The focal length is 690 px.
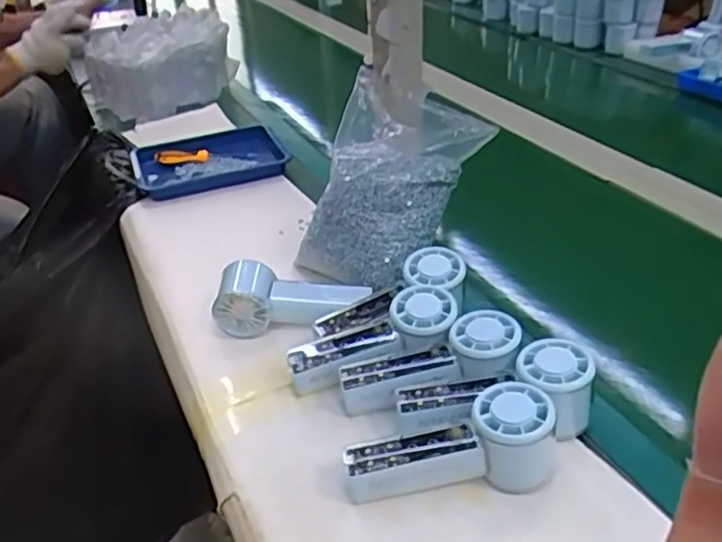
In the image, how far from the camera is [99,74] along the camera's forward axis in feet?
3.774

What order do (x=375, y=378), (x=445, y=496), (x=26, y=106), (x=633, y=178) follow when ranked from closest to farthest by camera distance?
(x=445, y=496) → (x=375, y=378) → (x=633, y=178) → (x=26, y=106)

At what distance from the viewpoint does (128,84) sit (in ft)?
3.650

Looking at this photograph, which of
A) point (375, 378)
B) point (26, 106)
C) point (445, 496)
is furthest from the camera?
point (26, 106)

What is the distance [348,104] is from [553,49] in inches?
30.42

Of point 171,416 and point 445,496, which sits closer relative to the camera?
point 445,496

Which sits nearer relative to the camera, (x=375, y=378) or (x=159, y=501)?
(x=375, y=378)

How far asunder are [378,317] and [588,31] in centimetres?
95.7

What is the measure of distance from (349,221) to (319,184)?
263 mm

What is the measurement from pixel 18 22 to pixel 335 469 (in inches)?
45.82

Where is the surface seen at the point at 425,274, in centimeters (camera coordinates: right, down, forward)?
(5.7, 0.3, 61.0)

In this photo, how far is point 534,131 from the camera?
1047 millimetres

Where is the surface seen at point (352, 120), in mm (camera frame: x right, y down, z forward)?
(-9, -153, 701)

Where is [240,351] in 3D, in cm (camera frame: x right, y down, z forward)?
(-11.2, 7.5, 64.3)

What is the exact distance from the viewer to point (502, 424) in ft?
1.533

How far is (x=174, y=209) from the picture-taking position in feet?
2.901

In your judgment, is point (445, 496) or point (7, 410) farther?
point (7, 410)

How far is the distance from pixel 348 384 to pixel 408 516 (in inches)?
4.60

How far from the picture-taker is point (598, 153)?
3.274 feet

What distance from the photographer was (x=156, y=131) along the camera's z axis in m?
1.089

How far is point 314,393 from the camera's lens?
594mm

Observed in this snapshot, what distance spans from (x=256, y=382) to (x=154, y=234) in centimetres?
31.5

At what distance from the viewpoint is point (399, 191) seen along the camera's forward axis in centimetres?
65.4
